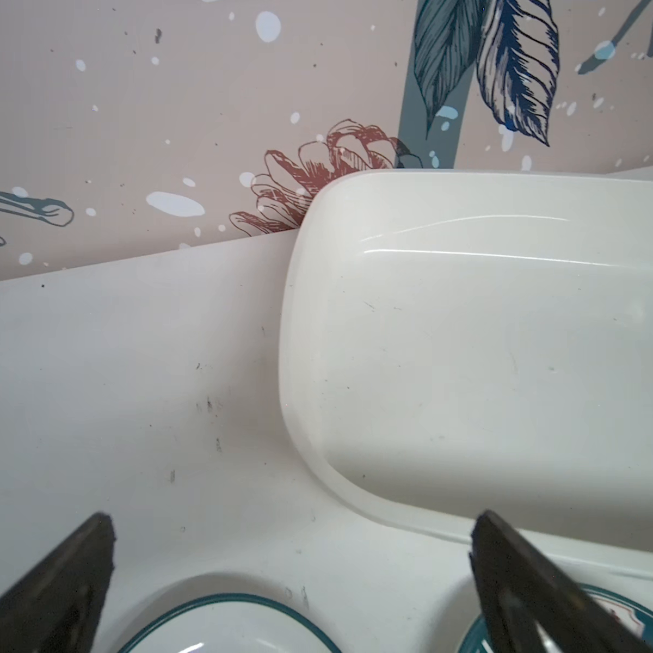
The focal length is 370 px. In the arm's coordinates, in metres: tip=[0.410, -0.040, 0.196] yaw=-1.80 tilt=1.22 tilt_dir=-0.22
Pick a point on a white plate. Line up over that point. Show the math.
White plate: pixel (222, 622)
Going straight down, the gripper lands at: (299, 620)
Gap right in the image ≈ -0.048 m
Gap up in the image ≈ 0.001 m
Image right, in the arm's axes = (cos(yaw), sin(yaw)) = (cos(-1.80), sin(-1.80)) = (-0.227, -0.974)
Image up, in the arm's axes = (-sin(yaw), cos(yaw)) = (0.974, -0.227)
Move = gap right × image right + gap up × image up = -0.048 × (-0.227, -0.974) + 0.001 × (0.974, -0.227) = (0.012, 0.047) m
Target = tip + move = (0.410, -0.040) + (0.012, 0.047) = (0.422, 0.007) m
Distance to move = √(0.012² + 0.047²) = 0.049 m
Lined up before moving (within 0.02 m)? 0.049 ≥ 0.02, so no
